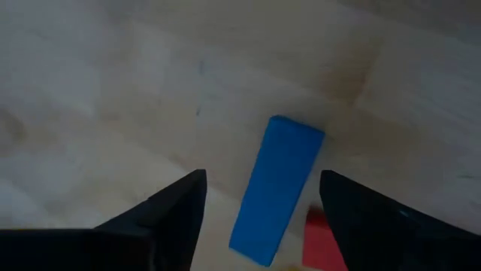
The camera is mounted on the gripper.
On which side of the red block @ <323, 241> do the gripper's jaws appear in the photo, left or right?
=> left
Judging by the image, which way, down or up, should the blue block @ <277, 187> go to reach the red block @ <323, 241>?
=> down
